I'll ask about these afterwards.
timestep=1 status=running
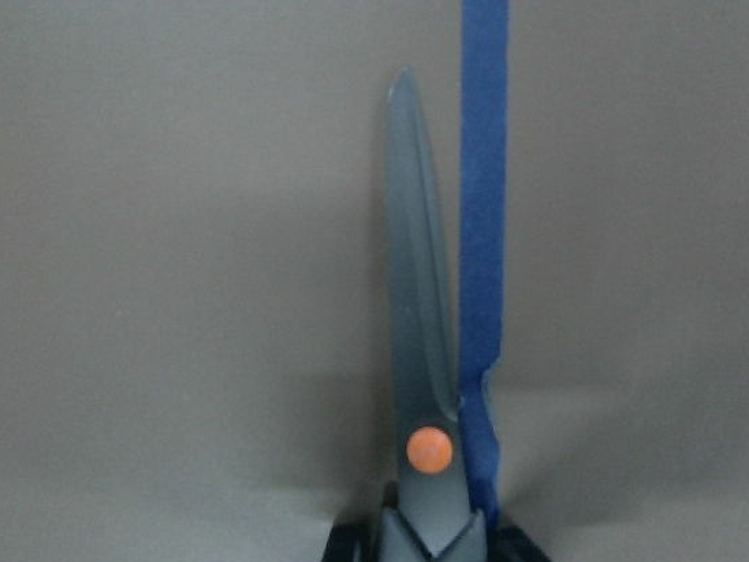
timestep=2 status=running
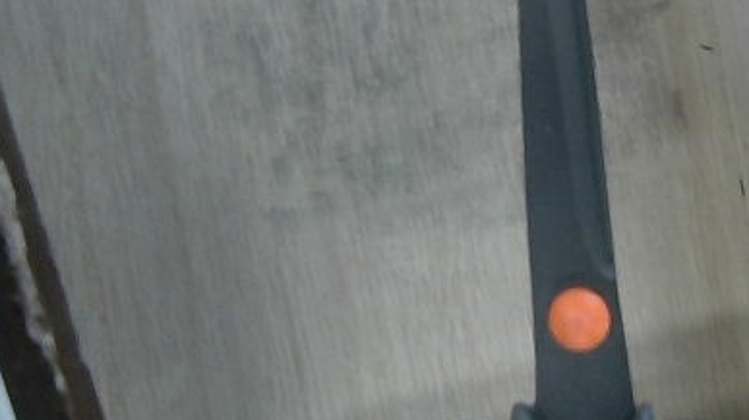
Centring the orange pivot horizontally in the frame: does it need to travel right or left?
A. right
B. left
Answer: B.
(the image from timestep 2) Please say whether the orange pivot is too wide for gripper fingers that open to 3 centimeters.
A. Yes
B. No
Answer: B.
